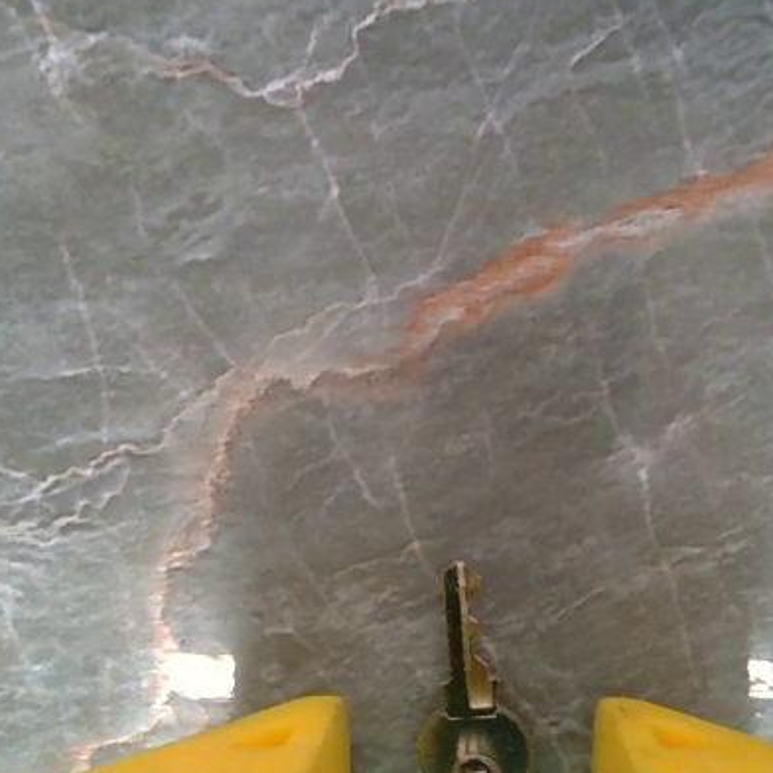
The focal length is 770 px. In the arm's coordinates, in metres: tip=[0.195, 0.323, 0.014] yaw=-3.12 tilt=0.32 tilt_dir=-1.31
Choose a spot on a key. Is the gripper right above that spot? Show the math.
Key: pixel (460, 630)
Going straight down, the gripper lands at: (474, 733)
Error right in the image ~ -0.002 m
Error up in the image ~ 0.013 m
Image right, in the arm's axes = (cos(yaw), sin(yaw)) = (cos(-3.12), sin(-3.12)) = (-1.000, -0.022)
Image up, in the arm's axes = (-sin(yaw), cos(yaw)) = (0.022, -1.000)
Move = error right * image right + error up * image up = -0.002 * (-1.000, -0.022) + 0.013 * (0.022, -1.000) = (0.002, -0.013) m
Goal = tip + move = (0.195, 0.323) + (0.002, -0.013) = (0.197, 0.310) m
Length of the move = sqrt(0.002**2 + (-0.013)**2) = 0.013 m
Lined up (within 0.02 m)? 0.013 < 0.02, so yes
